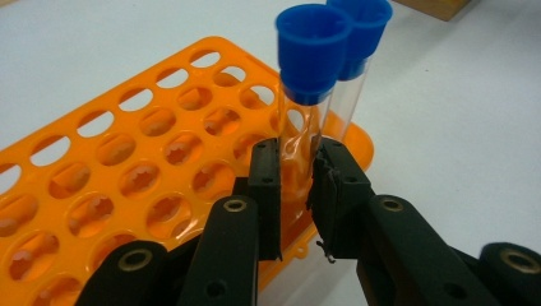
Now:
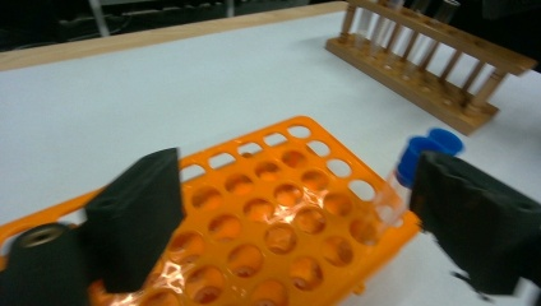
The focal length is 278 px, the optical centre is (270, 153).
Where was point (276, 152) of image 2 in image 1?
[172, 94]
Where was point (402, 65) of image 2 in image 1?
out of view
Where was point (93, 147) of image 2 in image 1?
out of view
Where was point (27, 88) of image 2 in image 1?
out of view
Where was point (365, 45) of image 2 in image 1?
out of view
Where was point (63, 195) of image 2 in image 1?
out of view
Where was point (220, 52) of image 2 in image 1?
out of view
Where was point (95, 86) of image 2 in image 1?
out of view
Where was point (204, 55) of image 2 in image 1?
out of view
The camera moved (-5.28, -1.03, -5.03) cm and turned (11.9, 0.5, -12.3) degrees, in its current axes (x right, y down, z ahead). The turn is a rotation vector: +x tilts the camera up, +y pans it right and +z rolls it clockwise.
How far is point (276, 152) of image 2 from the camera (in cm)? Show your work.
In image 1: (172, 94)
Lens distortion: small
Corrected for the turn = (172, 94) rotated by (-11.9, -0.5, 12.3) degrees = (181, 133)
Disparity in x = 181 - 276 = -95 px
Pixels from centre = 181 - 270 = -89 px
Depth = (focal length * move right - pixels from centre * move ahead) / disparity = (278 * (-5.28) - (-89) * (-5.03)) / (-95) = (-1467.84 - 447.67) / (-95) = -1915.51 / (-95) = 20.2 cm
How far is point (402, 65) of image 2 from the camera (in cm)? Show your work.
In image 1: out of view, so can't triangulate
Estimated depth ~ 39.3 cm
